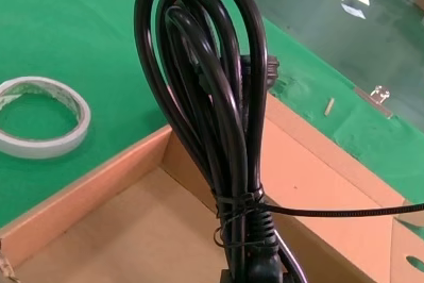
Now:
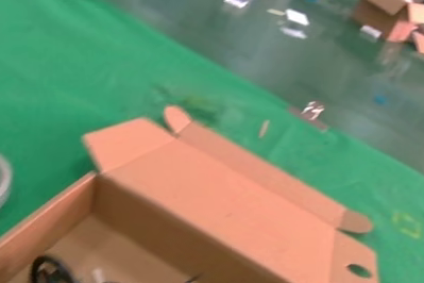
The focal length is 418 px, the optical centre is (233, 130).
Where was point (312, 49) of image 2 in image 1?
[369, 30]
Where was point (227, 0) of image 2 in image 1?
out of view
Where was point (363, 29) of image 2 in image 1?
out of view
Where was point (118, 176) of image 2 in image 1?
hidden
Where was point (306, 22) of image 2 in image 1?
[366, 2]
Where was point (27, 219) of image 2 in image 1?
[110, 161]
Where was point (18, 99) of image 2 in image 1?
[98, 42]
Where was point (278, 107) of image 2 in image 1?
[345, 87]
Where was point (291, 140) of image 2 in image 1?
[356, 122]
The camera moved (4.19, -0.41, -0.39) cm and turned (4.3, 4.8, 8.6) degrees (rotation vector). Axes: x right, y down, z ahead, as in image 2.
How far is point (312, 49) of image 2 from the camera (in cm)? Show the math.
In image 1: (369, 30)
Lens distortion: small
With the camera's turn undone = (369, 30) rotated by (-4.3, -4.8, -8.6) degrees = (316, 49)
Disparity in x = 316 - 312 = 4 px, too small to triangulate
Estimated depth ≈ 356.1 cm
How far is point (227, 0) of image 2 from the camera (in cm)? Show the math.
In image 1: out of view, so can't triangulate
Estimated depth ≈ 378.1 cm
